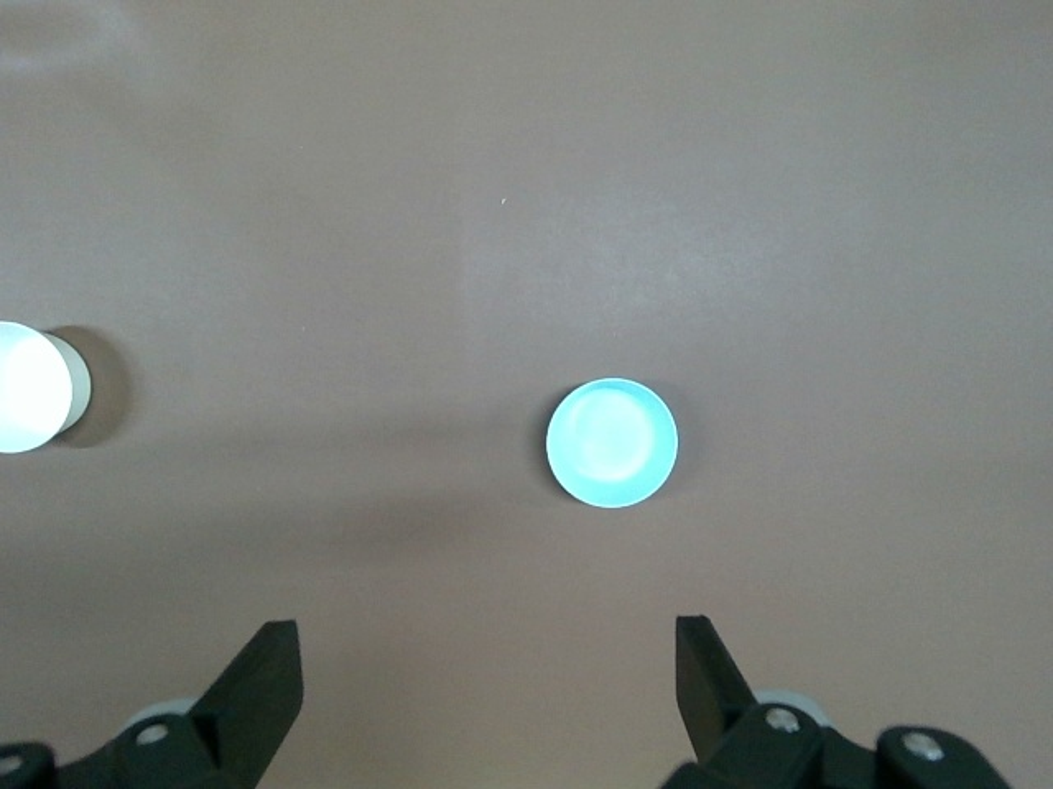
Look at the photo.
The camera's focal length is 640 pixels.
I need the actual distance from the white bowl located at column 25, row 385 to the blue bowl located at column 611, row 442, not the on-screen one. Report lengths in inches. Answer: 21.5
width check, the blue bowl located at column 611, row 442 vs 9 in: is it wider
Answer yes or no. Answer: no
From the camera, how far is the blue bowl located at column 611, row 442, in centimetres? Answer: 61.1
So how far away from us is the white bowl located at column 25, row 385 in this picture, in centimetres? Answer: 58.0
